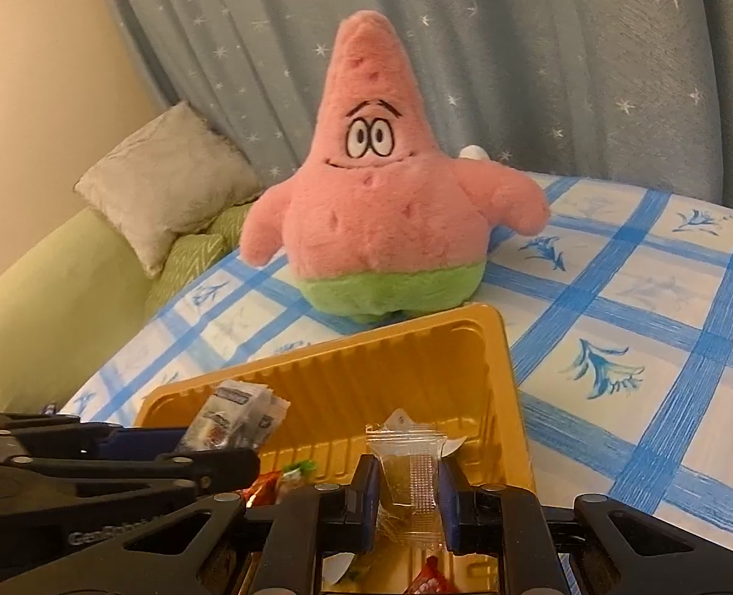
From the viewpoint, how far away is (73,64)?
1.167 metres

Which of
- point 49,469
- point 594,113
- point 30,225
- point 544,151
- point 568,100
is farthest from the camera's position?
point 30,225

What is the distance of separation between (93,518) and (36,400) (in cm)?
136.1

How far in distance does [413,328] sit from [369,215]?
3.52 inches

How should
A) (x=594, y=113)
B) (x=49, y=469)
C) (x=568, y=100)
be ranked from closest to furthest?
1. (x=49, y=469)
2. (x=594, y=113)
3. (x=568, y=100)

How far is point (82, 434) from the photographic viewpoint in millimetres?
172

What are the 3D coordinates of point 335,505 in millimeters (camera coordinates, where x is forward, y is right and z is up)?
(92, -7, -45)

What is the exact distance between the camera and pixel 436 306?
35.1cm

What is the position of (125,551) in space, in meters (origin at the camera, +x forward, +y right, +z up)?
(0.061, -0.042, -0.041)

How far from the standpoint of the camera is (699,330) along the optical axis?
0.261 m

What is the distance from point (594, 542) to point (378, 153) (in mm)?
302

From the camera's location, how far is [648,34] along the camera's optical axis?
1.052 feet

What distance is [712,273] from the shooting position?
11.76 inches

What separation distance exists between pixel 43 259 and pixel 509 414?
1.404 metres

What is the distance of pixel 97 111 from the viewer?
1.266 m

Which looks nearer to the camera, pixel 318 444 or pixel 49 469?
pixel 49 469

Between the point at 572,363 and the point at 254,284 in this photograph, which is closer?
the point at 572,363

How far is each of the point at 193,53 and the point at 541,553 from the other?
1.372 m

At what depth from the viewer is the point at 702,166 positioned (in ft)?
1.197

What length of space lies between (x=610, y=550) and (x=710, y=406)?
8.98 inches

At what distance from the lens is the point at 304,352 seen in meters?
0.288

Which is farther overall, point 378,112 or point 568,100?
point 568,100

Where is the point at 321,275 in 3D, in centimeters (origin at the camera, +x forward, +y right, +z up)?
(34.7, -3.4, 1.7)
